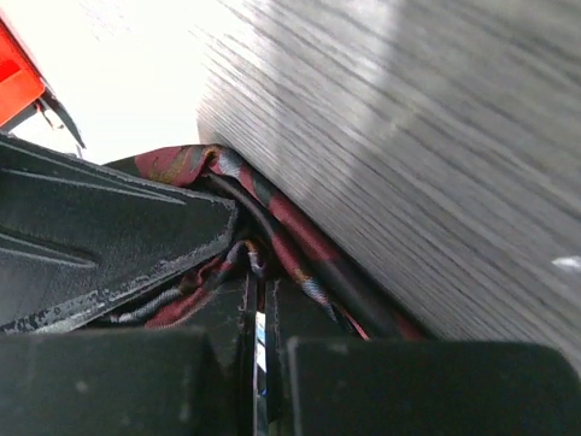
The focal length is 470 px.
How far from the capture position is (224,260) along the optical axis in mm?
121

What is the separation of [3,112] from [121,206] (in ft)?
1.166

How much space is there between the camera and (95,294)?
109 millimetres

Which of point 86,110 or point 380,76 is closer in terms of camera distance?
point 380,76

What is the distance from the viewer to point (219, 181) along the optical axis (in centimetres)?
12.1

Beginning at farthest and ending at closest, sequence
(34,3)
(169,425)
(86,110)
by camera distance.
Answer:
(86,110) → (34,3) → (169,425)

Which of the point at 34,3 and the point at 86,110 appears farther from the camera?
the point at 86,110

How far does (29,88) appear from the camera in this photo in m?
0.405

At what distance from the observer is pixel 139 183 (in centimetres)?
12.1

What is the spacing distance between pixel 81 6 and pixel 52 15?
0.054 m

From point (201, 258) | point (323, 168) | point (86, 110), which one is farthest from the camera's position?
point (86, 110)

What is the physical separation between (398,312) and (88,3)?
11.5cm

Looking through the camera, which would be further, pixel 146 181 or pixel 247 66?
pixel 146 181

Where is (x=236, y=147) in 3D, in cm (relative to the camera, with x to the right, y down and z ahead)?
(-1.3, -1.7, 11.3)

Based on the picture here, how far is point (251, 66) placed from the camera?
7.8 cm

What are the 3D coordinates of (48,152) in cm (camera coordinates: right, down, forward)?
(-6.4, -1.7, 12.1)

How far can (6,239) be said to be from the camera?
113mm

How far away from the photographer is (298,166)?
9.3 cm

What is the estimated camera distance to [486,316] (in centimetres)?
7.5

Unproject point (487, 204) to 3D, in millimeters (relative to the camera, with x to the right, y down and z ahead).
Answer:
(23, -2, 56)

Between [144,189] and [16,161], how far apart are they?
0.035m

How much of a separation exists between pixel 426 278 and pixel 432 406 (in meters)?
0.052

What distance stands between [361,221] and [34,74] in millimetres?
415
